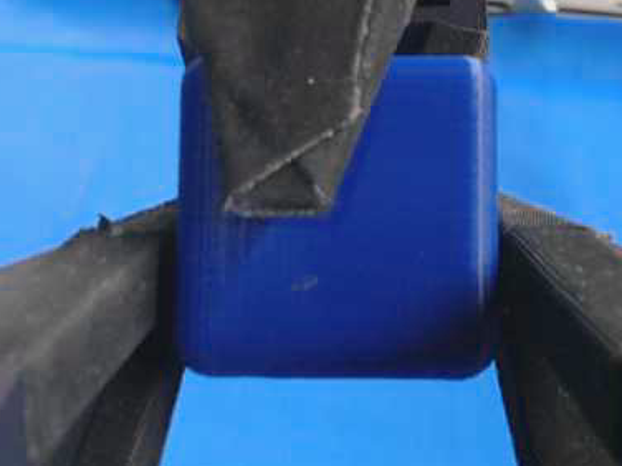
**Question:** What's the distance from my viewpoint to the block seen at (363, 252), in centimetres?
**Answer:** 12.6 cm

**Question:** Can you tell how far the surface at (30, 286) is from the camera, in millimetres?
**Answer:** 115 mm

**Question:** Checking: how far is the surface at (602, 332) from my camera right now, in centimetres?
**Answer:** 10.5 cm

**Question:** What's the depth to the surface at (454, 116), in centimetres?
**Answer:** 12.8 cm

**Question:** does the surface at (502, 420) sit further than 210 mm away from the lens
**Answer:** yes

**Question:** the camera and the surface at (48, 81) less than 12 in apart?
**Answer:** no

